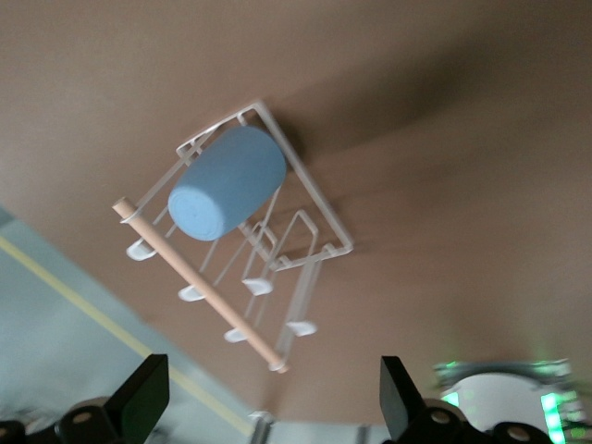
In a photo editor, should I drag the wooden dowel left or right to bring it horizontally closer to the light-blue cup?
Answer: right
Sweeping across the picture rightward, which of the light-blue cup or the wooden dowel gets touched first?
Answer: the wooden dowel
